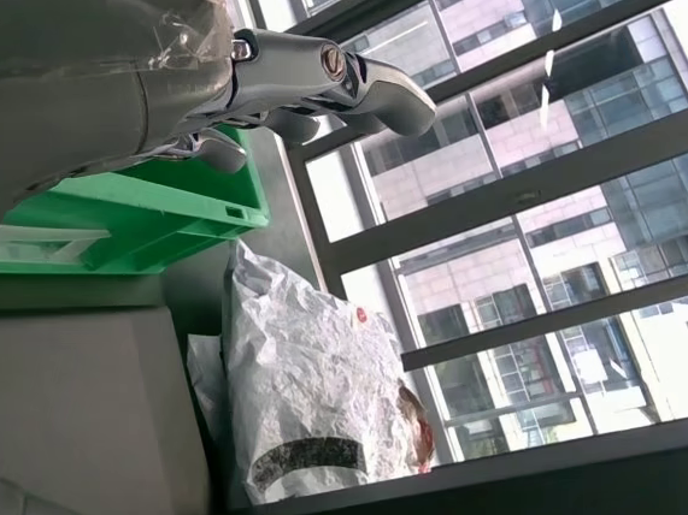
(1) Need depth of the surface at [669, 510] from the camera. Report lengths in centimeters.
Solution: Approximately 23.5 cm.
(2) Can you tell how far the surface at [634, 466] is from the camera in centimeters?
Solution: Around 24.1 cm.
(3) What distance separates the surface at [647, 478] from the camera in centimeters?
Solution: About 23.9 cm from the camera.
(4) distance camera the surface at [511, 508]
Report lengths in centimeters.
Solution: Roughly 25.9 cm from the viewpoint.
